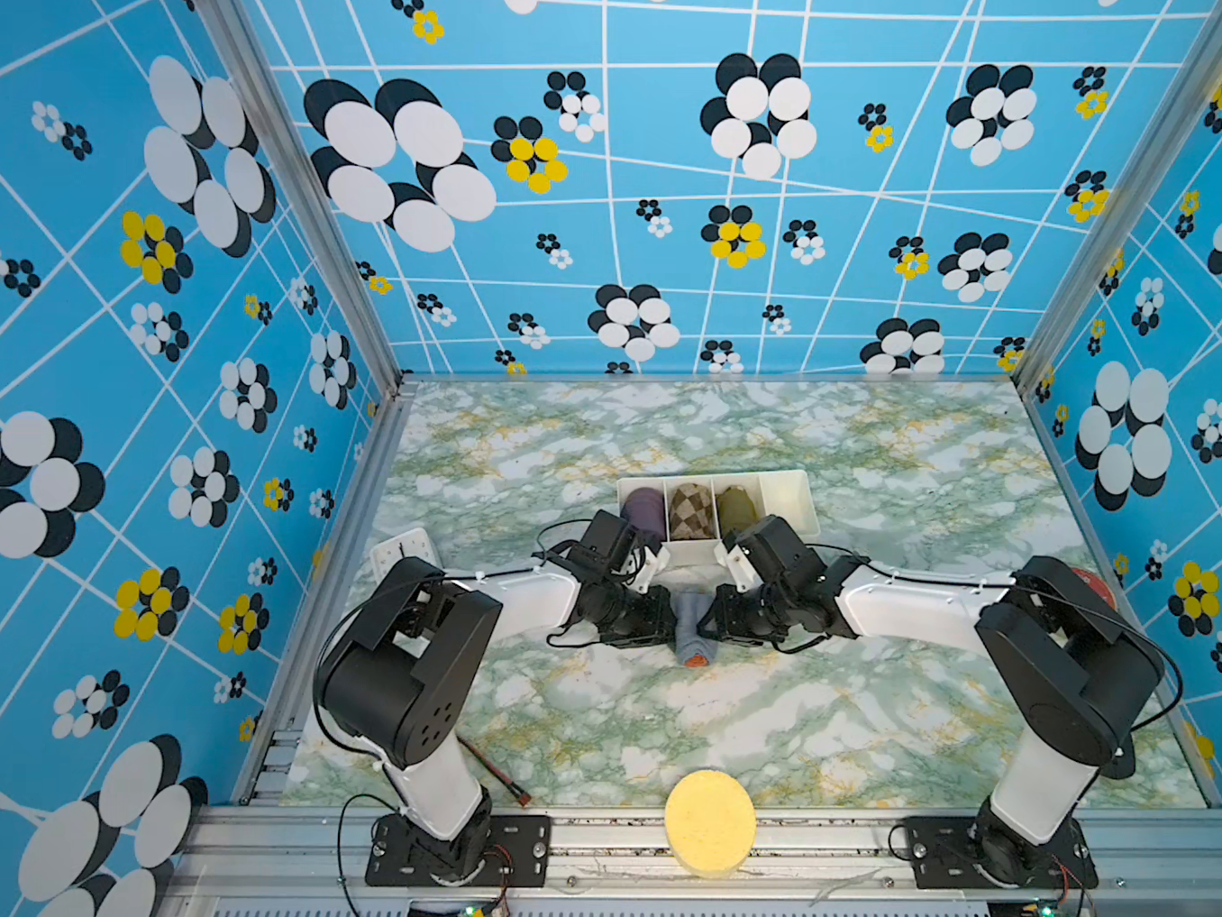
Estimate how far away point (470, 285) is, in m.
1.115
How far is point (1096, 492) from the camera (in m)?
1.071
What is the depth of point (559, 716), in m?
0.850
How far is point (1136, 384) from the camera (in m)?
0.992
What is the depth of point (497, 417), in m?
1.172
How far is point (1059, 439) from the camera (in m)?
1.185
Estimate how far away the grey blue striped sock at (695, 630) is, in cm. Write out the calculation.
Physical size ≈ 10.1 cm
Endpoints: (695, 591), (695, 669)
Size in pixels = 669 − 591 = 78 px
Focal length ≈ 660 px
Distance from the camera = focal length × physical size / size in pixels = 660 × 10.1 / 78 = 85.5 cm
